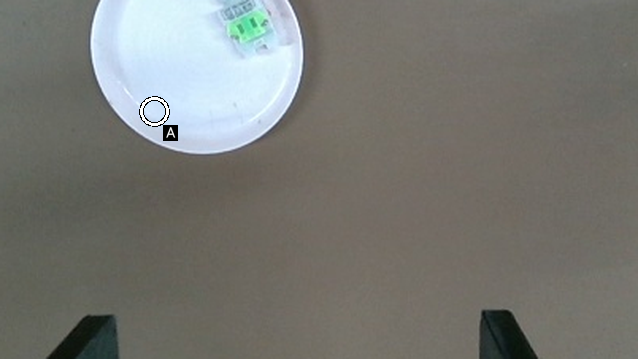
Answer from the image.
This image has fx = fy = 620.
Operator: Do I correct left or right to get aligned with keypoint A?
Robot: left
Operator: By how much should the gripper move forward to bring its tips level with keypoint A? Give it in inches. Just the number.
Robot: 16
